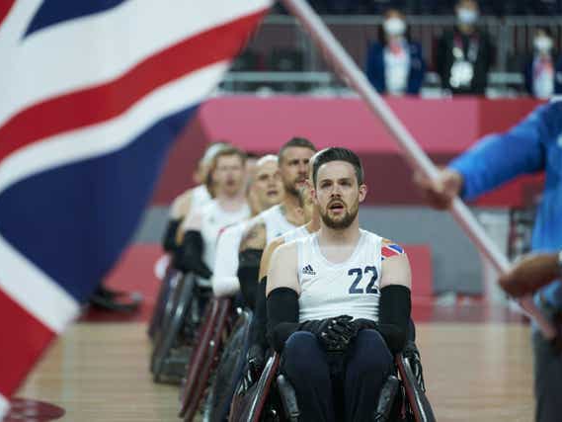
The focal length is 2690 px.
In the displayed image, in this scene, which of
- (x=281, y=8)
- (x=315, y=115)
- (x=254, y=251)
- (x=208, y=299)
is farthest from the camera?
(x=281, y=8)

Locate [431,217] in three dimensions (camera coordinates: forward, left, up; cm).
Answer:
(3017, -169, -8)

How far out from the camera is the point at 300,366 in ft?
29.9

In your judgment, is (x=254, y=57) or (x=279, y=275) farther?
(x=254, y=57)

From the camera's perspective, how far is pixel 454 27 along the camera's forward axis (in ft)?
97.4

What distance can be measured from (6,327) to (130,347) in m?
14.9

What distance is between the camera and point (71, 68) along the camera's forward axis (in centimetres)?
638

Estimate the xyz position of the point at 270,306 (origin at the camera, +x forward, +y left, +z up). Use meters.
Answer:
(9.76, 0.04, -0.35)

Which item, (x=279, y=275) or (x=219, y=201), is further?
(x=219, y=201)

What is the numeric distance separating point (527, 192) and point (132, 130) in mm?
23069

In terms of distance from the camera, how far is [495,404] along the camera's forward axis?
49.7ft

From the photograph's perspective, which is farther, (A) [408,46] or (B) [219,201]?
(A) [408,46]

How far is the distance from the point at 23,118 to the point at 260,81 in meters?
25.2

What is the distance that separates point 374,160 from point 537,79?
1997mm

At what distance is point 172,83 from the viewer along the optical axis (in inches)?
253

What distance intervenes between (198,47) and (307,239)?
3652 millimetres

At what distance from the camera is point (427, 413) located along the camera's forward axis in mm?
8641

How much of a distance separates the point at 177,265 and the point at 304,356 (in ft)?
32.7

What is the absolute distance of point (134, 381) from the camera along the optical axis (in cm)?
1692

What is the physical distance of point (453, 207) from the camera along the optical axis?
19.7 ft

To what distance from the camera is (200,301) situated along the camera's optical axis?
16.9 meters

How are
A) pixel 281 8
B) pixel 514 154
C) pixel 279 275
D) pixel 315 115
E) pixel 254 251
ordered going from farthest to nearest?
1. pixel 281 8
2. pixel 315 115
3. pixel 254 251
4. pixel 279 275
5. pixel 514 154

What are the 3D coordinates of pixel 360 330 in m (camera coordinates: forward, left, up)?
(9.39, -0.28, -0.42)
